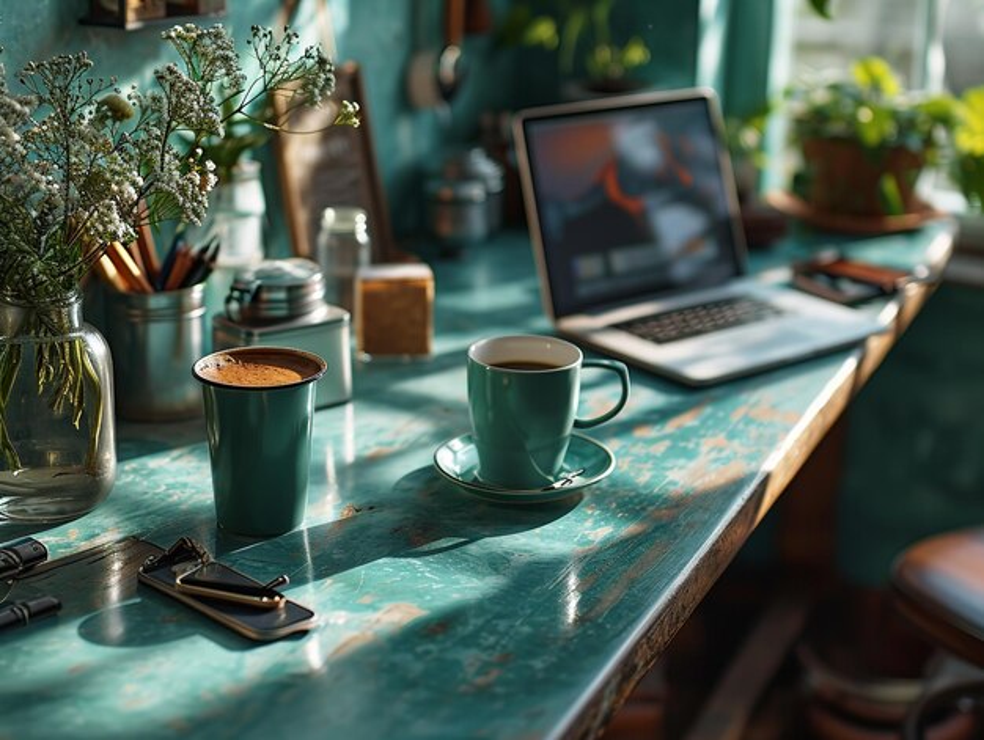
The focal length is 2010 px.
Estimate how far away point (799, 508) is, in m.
2.485
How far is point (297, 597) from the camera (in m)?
1.400
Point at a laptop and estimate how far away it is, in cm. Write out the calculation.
Pixel: (659, 241)
Opposite edges: (530, 109), (775, 363)
Apparent size = sqrt((775 - 530)^2 + (363 - 109)^2) = 353 px
Physical size ≈ 35.0 cm
Depth = focal length * physical size / apparent size = 2010 * 35.0 / 353 = 199.3 cm
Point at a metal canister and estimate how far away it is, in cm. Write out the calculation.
Pixel: (290, 321)
Opposite edges: (234, 277), (351, 370)
Apparent size = sqrt((351 - 234)^2 + (370 - 277)^2) = 149 px
Physical size ≈ 12.5 cm
Depth = focal length * physical size / apparent size = 2010 * 12.5 / 149 = 168.6 cm
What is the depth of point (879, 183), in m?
2.326
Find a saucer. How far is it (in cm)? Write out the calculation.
Pixel: (574, 467)
Opposite edges: (437, 470), (613, 468)
Apparent size = sqrt((613 - 437)^2 + (470 - 468)^2) = 176 px
Physical size ≈ 14.1 cm
Depth = focal length * physical size / apparent size = 2010 * 14.1 / 176 = 161.0 cm
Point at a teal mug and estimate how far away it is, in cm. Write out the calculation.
Pixel: (260, 434)
Opposite edges: (260, 346), (260, 536)
Apparent size = 536 - 346 = 190 px
Physical size ≈ 13.9 cm
Depth = focal length * physical size / apparent size = 2010 * 13.9 / 190 = 147.0 cm
